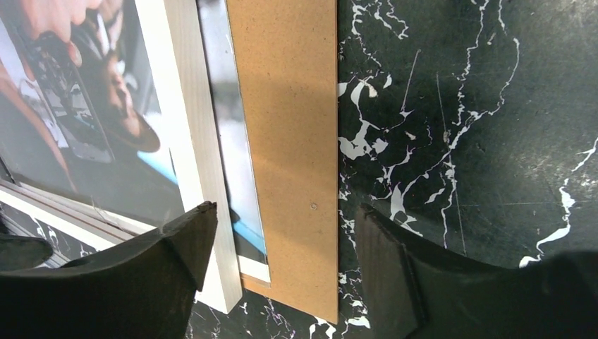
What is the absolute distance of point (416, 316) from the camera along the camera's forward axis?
6.9 centimetres

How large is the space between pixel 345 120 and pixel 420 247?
81 millimetres

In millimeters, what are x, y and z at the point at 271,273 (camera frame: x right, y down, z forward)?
(-20, 74, 224)

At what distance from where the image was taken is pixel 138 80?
0.204 meters

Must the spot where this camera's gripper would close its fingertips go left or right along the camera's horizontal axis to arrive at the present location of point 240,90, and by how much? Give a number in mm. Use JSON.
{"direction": "left", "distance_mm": 24}

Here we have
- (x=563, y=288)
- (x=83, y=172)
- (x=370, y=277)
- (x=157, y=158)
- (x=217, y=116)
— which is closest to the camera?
(x=563, y=288)

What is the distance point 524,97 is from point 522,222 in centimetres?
5.6

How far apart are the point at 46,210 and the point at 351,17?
0.396 meters

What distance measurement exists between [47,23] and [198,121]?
16.2cm

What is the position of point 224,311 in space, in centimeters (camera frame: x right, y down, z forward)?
(-5.7, 10.5, 23.2)

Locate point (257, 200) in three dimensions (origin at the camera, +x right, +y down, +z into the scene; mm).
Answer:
(-27, 18, 199)

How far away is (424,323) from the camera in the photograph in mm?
66

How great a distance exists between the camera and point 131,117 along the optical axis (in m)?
0.225

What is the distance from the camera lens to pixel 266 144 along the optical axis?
0.577 ft

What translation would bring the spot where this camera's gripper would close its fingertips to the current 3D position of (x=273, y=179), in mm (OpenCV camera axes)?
(-7, -14, 35)

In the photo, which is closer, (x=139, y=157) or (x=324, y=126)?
(x=324, y=126)

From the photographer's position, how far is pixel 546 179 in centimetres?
12.2

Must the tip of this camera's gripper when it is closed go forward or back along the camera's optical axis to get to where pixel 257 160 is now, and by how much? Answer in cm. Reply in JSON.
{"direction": "forward", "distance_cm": 3.5}

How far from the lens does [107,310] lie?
6.1 cm

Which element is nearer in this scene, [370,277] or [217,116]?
[370,277]

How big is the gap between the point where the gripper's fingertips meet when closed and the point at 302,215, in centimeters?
3.9

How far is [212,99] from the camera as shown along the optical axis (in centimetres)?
18.0

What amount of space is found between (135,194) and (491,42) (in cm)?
27.7

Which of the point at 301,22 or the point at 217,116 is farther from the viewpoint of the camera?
the point at 217,116

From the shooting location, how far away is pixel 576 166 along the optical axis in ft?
0.379

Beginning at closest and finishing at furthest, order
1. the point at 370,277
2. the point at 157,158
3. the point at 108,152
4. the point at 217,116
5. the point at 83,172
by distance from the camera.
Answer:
the point at 370,277 < the point at 217,116 < the point at 157,158 < the point at 108,152 < the point at 83,172

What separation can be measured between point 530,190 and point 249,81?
14.0 centimetres
